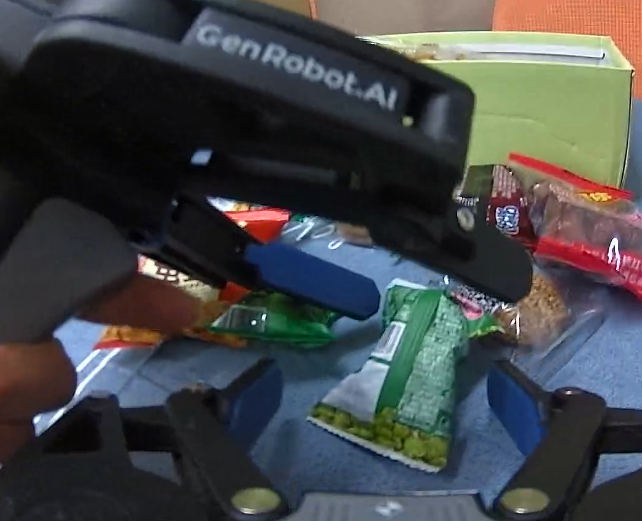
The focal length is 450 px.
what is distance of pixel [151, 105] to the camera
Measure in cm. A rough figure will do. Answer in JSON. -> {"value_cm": 7}
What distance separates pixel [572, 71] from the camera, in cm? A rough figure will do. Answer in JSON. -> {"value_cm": 21}
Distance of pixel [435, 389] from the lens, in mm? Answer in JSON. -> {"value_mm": 146}
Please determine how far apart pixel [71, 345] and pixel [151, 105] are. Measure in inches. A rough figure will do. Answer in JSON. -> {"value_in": 9}
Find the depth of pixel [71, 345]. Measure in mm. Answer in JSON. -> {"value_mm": 249}
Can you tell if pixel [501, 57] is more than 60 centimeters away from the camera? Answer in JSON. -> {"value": false}
